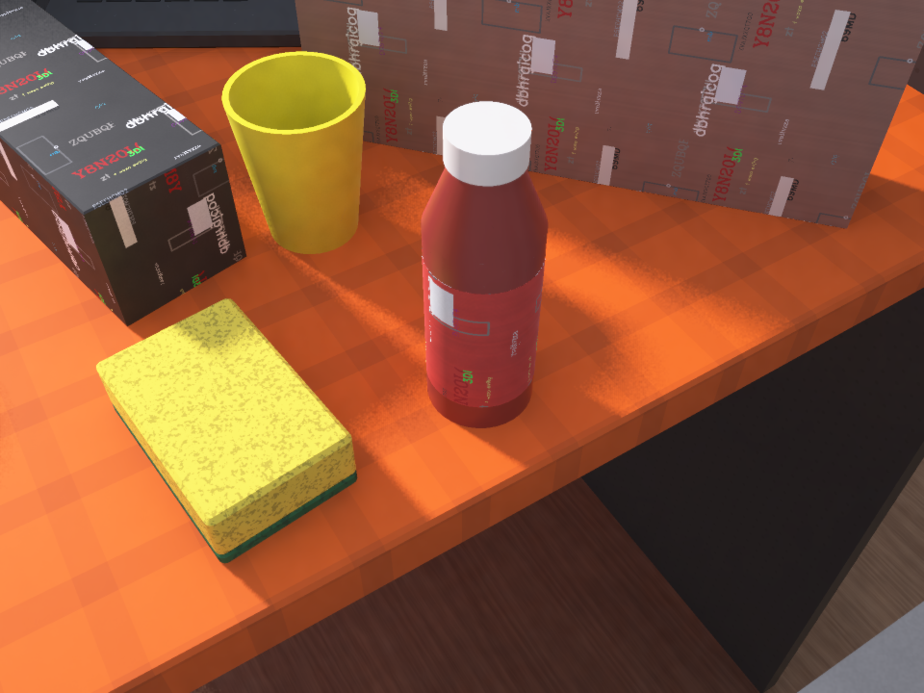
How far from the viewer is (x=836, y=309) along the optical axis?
0.460 metres

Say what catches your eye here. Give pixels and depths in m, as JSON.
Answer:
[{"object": "sponge", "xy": [229, 427], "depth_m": 0.371}]

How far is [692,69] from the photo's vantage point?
0.452m

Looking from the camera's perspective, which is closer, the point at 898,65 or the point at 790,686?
the point at 898,65

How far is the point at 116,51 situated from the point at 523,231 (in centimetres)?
38.8

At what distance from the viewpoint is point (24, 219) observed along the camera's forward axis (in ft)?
1.598

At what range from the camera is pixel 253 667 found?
1.076m

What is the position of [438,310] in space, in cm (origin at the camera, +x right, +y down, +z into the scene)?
(-0.9, -1.4, 36.4)

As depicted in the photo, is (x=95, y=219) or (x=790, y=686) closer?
(x=95, y=219)

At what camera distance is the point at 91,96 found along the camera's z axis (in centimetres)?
44.8

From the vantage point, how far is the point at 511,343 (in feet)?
1.219

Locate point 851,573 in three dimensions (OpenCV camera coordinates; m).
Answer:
(0.475, 0.277, 1.156)

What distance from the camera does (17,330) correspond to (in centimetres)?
44.6

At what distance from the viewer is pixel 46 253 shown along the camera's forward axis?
480mm

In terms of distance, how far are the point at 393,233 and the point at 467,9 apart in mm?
116

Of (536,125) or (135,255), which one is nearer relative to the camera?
(135,255)

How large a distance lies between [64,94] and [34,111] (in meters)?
0.017

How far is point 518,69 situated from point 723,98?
0.102 meters
